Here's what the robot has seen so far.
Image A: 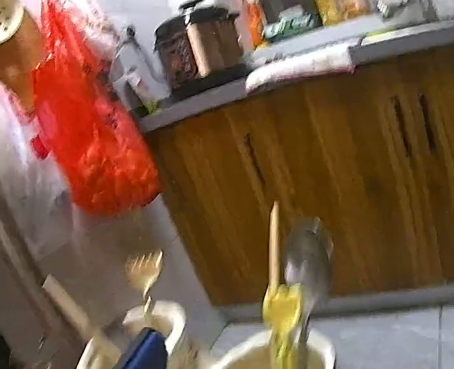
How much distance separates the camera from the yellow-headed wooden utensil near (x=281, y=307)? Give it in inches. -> 9.3 inches
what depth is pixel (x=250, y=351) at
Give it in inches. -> 9.5 inches
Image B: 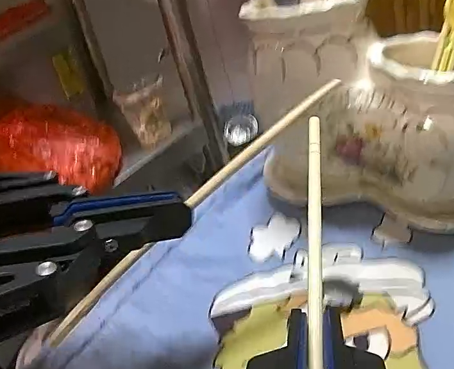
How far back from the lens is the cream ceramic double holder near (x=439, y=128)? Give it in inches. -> 7.3 inches
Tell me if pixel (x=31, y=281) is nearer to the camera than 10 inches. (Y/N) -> Y
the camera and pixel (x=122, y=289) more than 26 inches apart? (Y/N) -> N
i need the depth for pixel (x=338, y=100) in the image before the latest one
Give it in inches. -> 36.2 inches
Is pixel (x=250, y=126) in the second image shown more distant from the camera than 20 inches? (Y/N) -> Y
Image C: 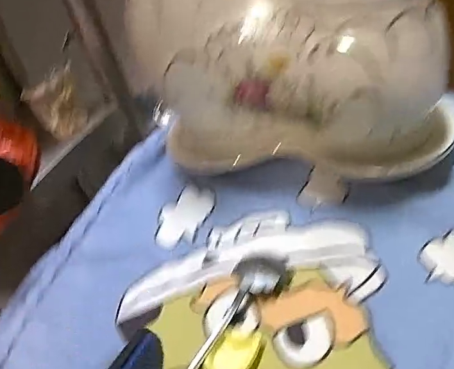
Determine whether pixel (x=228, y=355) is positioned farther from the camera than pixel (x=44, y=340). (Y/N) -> N
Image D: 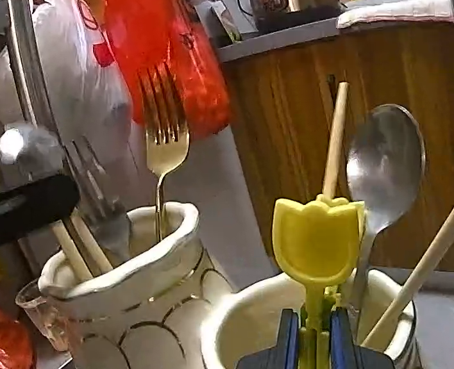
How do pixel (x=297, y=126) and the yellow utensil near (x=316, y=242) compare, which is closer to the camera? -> The yellow utensil near (x=316, y=242)
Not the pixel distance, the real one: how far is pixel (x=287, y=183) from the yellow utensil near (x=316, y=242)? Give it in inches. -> 41.4 inches
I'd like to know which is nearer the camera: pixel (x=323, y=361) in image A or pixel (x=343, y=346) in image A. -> Pixel (x=323, y=361) in image A
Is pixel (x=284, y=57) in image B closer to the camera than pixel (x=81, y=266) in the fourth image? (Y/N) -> N
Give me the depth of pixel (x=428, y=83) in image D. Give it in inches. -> 30.7 inches
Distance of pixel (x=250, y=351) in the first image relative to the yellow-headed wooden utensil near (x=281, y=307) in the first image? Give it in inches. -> 1.5 inches
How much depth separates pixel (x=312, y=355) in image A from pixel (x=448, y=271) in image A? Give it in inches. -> 28.5 inches
